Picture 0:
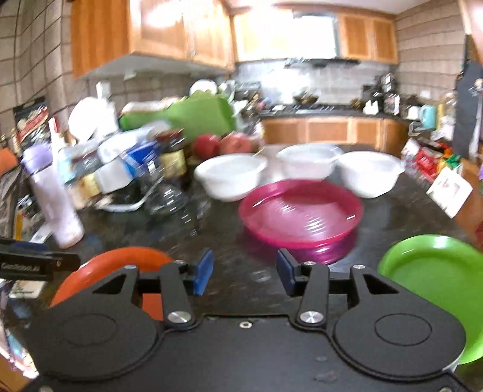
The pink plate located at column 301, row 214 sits 34.9 centimeters from the camera.
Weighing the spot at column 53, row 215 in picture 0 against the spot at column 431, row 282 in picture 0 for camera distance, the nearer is the spot at column 431, row 282 in picture 0.
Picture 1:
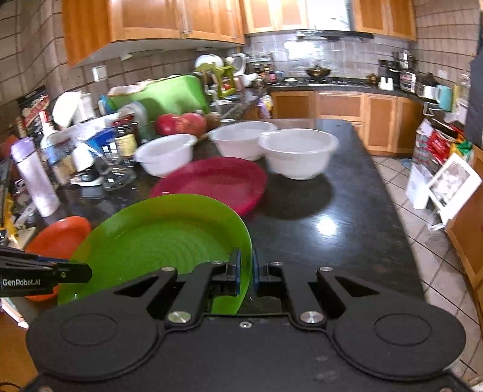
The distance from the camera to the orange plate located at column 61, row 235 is 31.4 centimeters.
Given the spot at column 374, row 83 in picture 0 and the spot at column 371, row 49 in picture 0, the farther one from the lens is the spot at column 374, row 83 in picture 0.
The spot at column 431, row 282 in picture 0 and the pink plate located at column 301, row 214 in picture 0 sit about 22.3 centimeters from each other.
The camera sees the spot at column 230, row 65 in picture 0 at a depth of 212.4 centimeters.
